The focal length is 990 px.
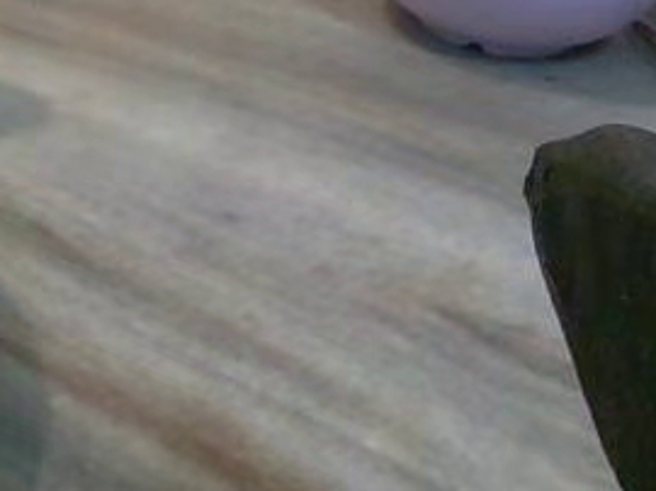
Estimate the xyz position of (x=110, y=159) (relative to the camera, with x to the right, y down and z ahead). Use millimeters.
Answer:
(-66, -26, 294)

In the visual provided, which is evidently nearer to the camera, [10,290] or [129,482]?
[129,482]

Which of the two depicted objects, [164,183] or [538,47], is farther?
[538,47]

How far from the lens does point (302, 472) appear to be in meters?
0.204

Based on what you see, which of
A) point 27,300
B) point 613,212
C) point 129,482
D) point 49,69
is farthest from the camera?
point 49,69

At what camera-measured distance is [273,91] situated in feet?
1.144

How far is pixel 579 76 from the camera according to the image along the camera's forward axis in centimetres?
38.5

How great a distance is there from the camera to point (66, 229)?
0.261 metres

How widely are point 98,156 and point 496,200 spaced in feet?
0.394

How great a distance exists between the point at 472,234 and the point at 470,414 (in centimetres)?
7.2

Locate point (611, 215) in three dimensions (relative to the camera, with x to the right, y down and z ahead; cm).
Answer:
(2.4, -0.3, 8.8)

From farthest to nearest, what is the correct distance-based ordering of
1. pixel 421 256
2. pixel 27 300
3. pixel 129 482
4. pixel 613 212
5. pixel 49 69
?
pixel 49 69 → pixel 421 256 → pixel 27 300 → pixel 129 482 → pixel 613 212

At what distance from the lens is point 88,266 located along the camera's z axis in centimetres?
24.9

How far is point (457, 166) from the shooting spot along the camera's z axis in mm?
317

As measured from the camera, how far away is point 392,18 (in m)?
0.419

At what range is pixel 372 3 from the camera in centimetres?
43.0

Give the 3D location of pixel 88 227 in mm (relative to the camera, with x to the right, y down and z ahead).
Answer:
(-65, -5, 263)

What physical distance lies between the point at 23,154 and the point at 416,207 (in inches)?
4.66

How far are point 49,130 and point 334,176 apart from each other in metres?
0.091

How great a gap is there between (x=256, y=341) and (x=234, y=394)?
19mm

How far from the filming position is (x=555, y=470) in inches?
8.45

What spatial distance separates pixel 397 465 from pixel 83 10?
0.255 m

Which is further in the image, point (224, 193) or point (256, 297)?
point (224, 193)
